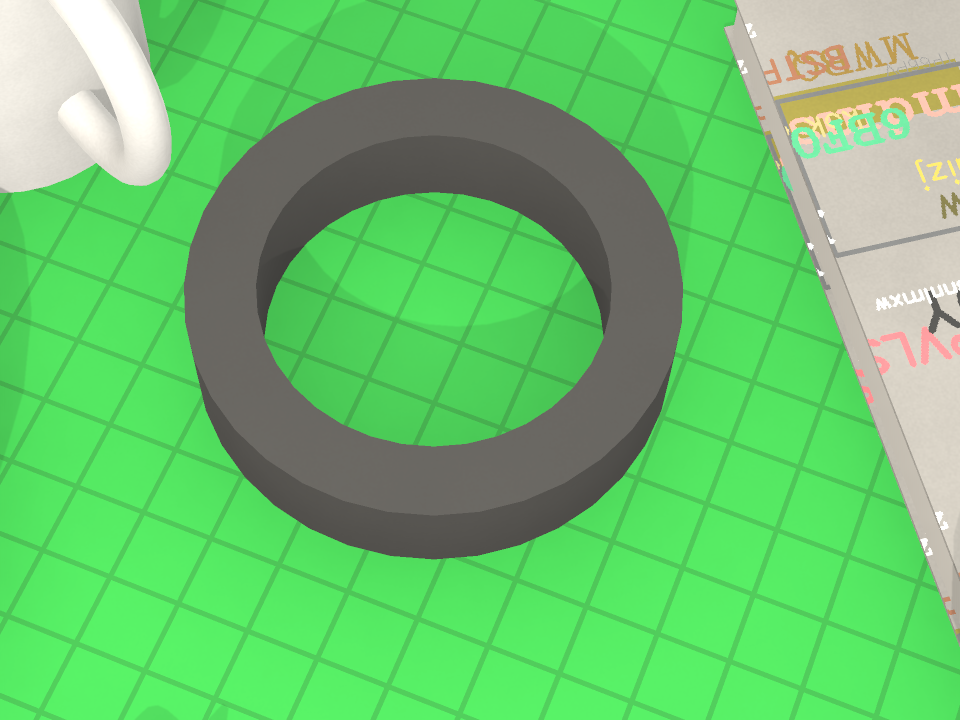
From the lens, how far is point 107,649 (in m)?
0.427

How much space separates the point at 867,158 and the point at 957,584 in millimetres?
101

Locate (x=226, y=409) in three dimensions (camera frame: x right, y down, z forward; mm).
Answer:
(-52, 10, 426)

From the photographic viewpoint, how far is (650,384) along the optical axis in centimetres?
43.1

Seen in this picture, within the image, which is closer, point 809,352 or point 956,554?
point 956,554

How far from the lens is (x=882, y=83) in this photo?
1.564 feet

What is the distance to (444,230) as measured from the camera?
0.475 meters

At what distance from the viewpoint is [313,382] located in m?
0.456

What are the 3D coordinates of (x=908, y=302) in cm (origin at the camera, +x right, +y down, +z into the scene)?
(9.4, -1.3, 45.0)

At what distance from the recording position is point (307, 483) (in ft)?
1.375

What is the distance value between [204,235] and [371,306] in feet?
0.141

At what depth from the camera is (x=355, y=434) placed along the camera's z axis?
424mm

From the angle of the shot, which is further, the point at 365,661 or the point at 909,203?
the point at 909,203

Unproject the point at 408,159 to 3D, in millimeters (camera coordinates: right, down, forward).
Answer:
(-16, -45, 466)

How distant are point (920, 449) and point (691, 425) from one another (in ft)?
0.165

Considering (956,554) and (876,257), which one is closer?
(956,554)

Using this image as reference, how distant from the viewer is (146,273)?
468mm

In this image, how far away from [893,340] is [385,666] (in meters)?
0.130

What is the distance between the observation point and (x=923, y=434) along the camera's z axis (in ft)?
1.430

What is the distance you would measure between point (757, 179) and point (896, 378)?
0.066 m

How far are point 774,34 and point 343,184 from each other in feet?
0.353
